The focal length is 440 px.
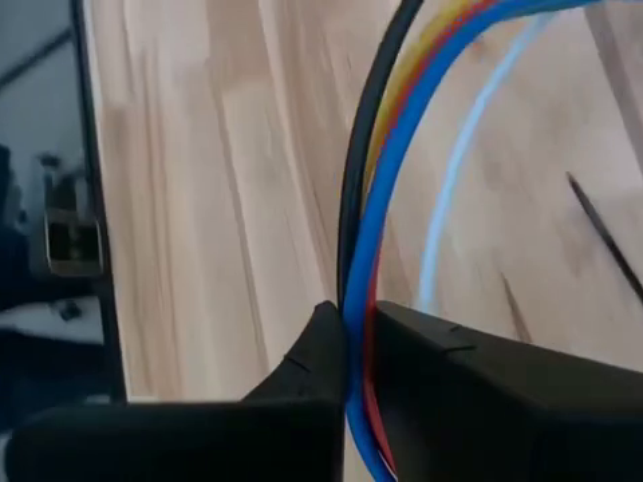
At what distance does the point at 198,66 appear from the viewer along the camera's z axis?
339 millimetres

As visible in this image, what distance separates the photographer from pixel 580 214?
0.211m

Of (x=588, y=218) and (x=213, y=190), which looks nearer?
(x=588, y=218)

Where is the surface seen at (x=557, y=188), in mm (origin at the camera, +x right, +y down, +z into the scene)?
(117, -26, 216)

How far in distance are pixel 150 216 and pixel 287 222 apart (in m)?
0.133

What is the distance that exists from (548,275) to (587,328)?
30 millimetres

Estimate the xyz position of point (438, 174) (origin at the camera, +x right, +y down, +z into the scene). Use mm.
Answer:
(65, -37, 244)

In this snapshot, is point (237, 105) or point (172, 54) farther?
point (172, 54)

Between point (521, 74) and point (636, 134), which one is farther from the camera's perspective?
point (521, 74)

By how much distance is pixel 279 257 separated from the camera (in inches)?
11.28

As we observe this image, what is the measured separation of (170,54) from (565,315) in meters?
0.341

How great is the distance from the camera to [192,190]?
328mm

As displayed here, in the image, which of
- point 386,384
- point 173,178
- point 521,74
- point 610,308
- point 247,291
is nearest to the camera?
point 386,384

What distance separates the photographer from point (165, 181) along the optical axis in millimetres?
345

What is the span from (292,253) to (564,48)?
0.613ft

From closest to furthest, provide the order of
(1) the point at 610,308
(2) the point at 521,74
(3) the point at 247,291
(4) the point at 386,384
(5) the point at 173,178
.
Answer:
(4) the point at 386,384 < (1) the point at 610,308 < (2) the point at 521,74 < (3) the point at 247,291 < (5) the point at 173,178

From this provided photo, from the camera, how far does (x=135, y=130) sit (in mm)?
368

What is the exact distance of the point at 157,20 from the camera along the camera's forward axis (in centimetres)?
36.7

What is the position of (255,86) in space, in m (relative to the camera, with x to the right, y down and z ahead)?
(-0.048, -0.111, 0.310)

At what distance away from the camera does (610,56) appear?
8.29 inches

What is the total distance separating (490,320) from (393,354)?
161mm

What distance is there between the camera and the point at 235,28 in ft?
1.066
